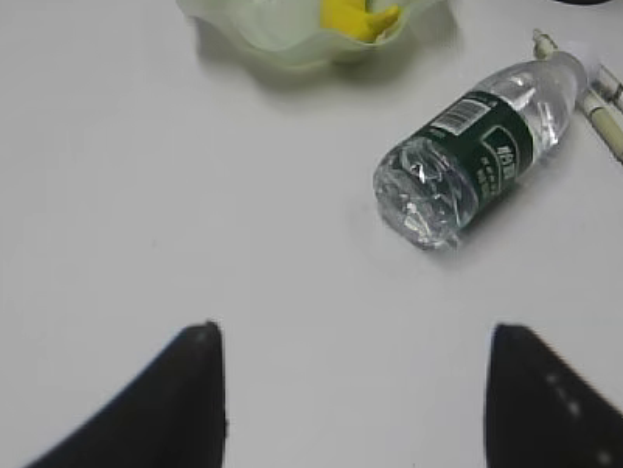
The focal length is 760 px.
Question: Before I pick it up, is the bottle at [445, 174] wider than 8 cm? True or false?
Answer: false

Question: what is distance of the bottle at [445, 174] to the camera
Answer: roughly 40.9 cm

